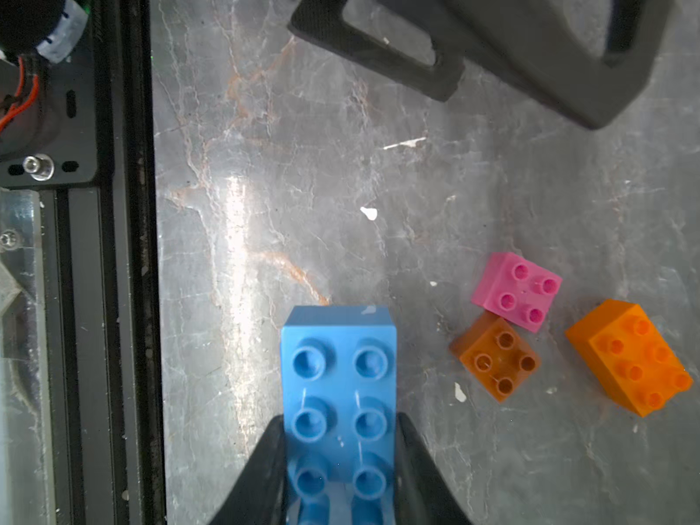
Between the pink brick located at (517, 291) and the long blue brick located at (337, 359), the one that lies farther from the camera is the pink brick.
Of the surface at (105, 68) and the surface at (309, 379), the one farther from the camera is the surface at (105, 68).
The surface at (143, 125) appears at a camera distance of 18.5 centimetres.
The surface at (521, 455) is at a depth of 18.3 centimetres.
